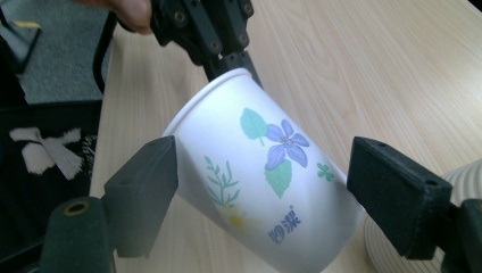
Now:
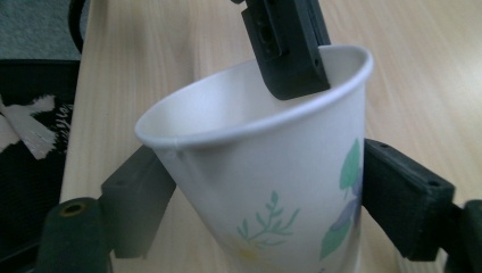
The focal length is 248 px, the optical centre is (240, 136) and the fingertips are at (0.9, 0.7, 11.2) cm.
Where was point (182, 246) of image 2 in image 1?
[181, 238]
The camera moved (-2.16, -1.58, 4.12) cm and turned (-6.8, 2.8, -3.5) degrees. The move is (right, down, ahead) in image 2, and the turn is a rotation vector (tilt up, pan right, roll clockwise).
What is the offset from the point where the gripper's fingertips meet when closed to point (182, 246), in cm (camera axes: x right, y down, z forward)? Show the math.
In image 1: (181, 238)
Lens distortion: small
With the camera's turn undone = (181, 238) rotated by (6.8, -2.8, 3.5) degrees = (166, 202)
Shift in y = 202 - 246 = -44 px
Pixels from centre = 202 - 136 = 66 px
Depth = (focal length * move down - pixels from centre * move ahead) / shift = (248 * (-1.58) - 66 * 4.12) / (-44) = (-391.84 - 271.92) / (-44) = -663.76 / (-44) = 15.1 cm
Right of the camera = (x - centre x) * depth / focal length = (182 - 240) * 15.1 / 248 = -3.5 cm
Down from the camera = (y - centre y) * depth / focal length = (246 - 136) * 15.1 / 248 = 6.7 cm
Offset = (right, down, depth) - fingertips = (-3.5, 6.7, 15.1) - (0.9, 0.7, 11.2) = (-4.4, 6.0, 3.9) cm
Between the fingers? no
